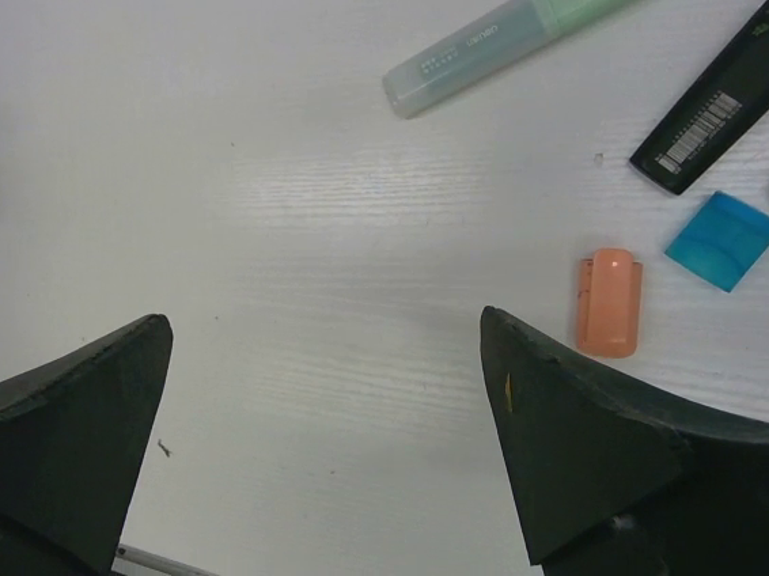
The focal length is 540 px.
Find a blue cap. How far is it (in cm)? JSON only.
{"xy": [720, 239], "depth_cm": 20.3}
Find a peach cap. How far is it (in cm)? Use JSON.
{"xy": [609, 302], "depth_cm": 21.3}
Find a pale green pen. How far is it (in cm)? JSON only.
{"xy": [523, 22], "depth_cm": 22.3}
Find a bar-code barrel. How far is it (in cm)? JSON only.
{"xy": [707, 121], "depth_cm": 20.1}
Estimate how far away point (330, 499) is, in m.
0.285
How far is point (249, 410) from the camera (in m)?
0.302
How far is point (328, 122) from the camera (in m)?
0.276
